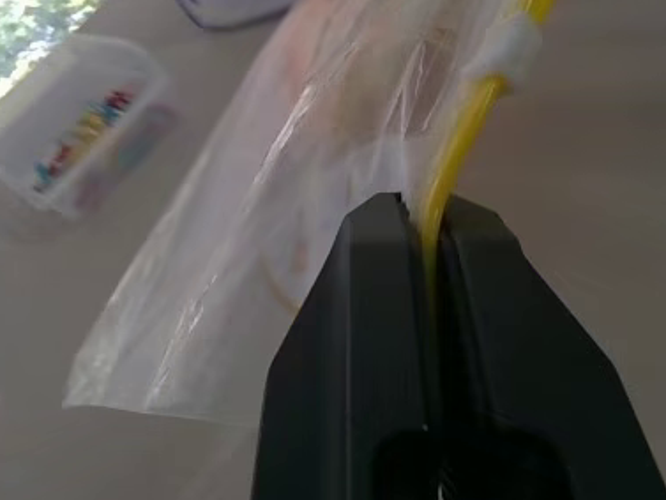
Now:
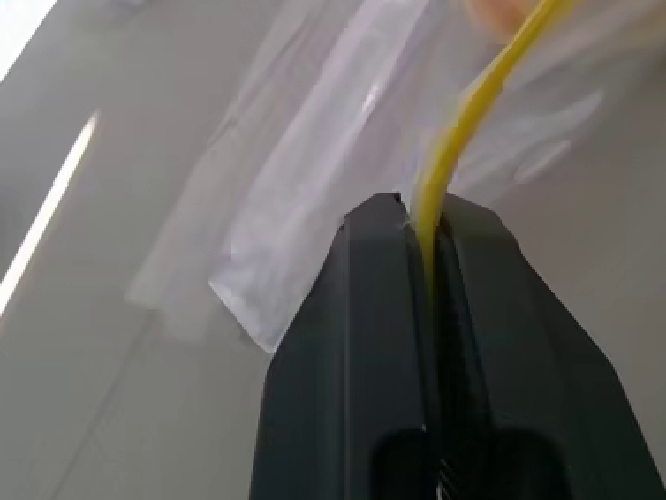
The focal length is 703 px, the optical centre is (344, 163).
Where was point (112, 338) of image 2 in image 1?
out of view
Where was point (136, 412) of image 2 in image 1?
out of view
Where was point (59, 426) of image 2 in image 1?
out of view
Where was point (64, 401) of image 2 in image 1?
out of view
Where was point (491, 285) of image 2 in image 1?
on the gripper
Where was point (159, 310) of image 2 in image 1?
out of view
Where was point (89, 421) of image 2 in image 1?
out of view
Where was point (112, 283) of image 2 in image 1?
out of view
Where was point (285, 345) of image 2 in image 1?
on the gripper
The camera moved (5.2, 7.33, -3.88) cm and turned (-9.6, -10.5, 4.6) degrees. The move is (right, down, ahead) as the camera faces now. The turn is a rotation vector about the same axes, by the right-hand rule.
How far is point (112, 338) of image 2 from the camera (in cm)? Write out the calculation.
Same point in image 1: out of view, so can't triangulate
Estimated depth ≈ 25.5 cm
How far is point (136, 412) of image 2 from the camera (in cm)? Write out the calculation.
Same point in image 1: out of view, so can't triangulate
Estimated depth ≈ 22.1 cm
